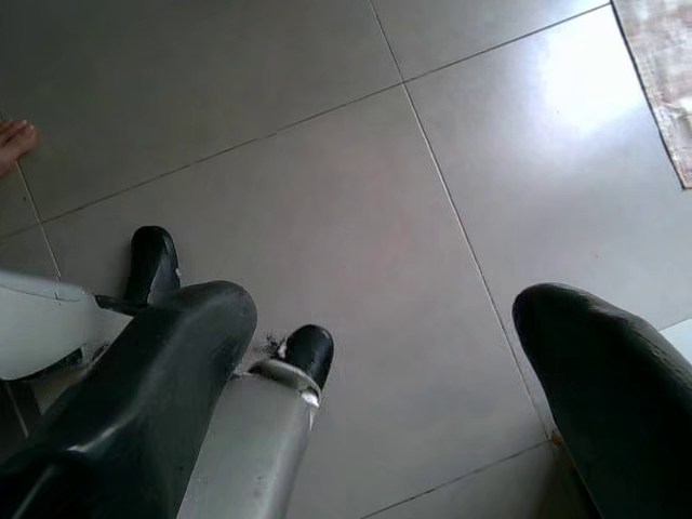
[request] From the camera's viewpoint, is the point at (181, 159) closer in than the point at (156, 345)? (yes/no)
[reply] no
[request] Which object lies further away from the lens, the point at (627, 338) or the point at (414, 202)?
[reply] the point at (414, 202)
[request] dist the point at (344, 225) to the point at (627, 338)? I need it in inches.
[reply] 23.2 inches
